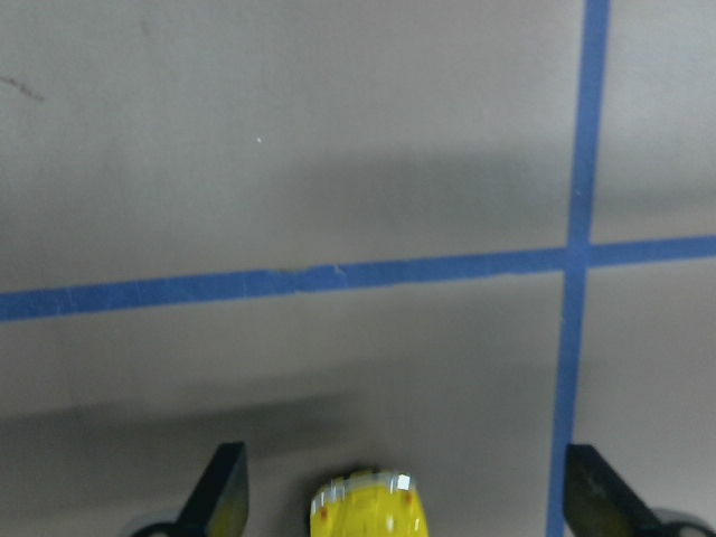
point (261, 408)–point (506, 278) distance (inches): 4.2
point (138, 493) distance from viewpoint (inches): 7.8
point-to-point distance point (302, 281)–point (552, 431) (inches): 5.1
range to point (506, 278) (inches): 8.0
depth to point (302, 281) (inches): 7.4
